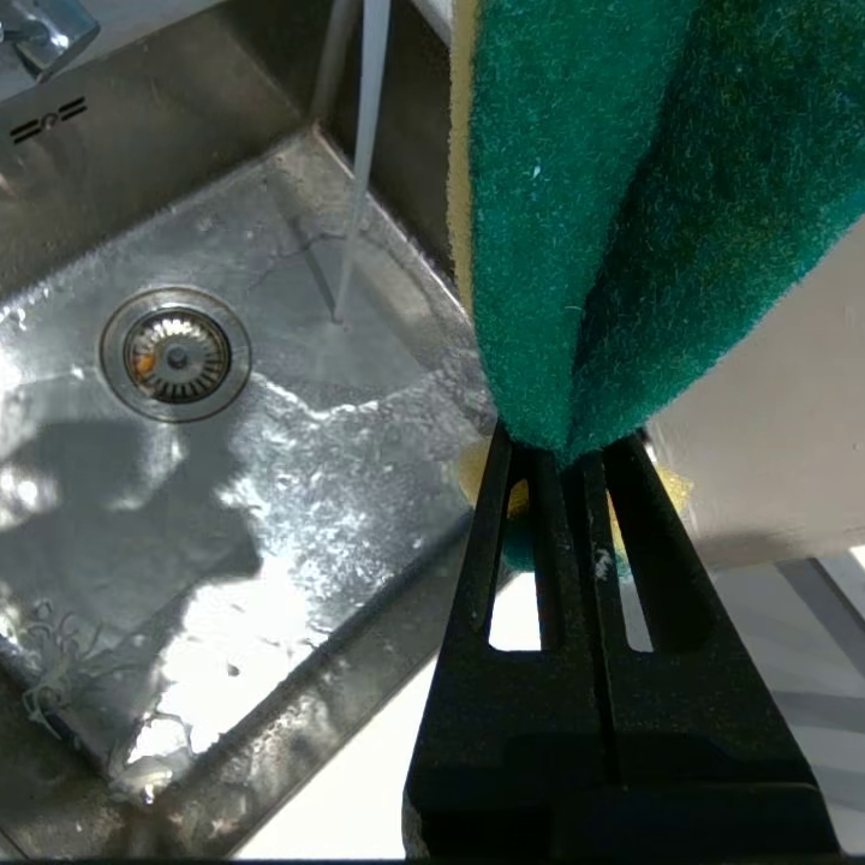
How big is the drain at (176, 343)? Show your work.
Real size ≈ 11.2 cm
Opposite edges: (176, 288), (176, 421)
Size in pixels = 421 - 288 = 133 px
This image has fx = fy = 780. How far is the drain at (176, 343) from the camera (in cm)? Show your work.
Depth = focal length * real size / size in pixels = 780 * 11.2 / 133 = 65.7 cm
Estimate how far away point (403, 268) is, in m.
0.718
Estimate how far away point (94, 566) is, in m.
0.580
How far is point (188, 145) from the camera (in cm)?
60.3
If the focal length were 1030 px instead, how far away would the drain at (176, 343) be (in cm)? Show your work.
Depth = focal length * real size / size in pixels = 1030 * 11.2 / 133 = 86.7 cm
